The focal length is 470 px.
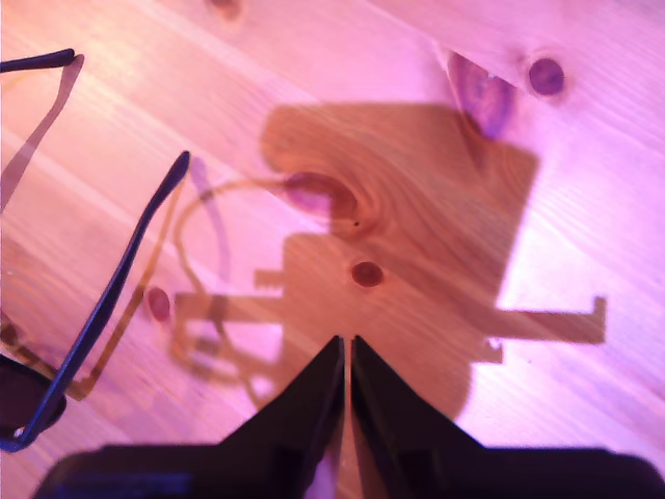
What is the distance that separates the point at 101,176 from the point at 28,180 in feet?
0.137

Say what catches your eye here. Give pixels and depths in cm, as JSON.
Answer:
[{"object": "sunglasses", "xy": [109, 307], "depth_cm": 23.4}]

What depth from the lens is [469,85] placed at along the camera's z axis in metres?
0.202

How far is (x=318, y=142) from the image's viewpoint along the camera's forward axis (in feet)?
0.703

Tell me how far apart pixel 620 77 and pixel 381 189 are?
0.106 m

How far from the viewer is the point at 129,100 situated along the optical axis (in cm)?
23.0

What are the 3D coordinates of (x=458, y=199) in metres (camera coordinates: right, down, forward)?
(0.052, -0.023, 0.204)

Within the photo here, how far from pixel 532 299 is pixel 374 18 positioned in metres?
0.140

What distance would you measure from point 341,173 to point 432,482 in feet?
0.558

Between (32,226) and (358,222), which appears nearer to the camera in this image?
(358,222)

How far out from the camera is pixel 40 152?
0.785 feet

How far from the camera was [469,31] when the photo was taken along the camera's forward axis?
202 mm

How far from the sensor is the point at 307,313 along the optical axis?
218 mm

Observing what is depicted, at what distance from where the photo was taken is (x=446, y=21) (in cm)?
20.3

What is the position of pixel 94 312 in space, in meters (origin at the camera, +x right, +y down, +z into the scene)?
(-0.121, 0.030, 0.233)

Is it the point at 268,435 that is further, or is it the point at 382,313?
the point at 382,313

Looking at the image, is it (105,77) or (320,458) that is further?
(105,77)

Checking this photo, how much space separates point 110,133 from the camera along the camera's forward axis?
0.761ft
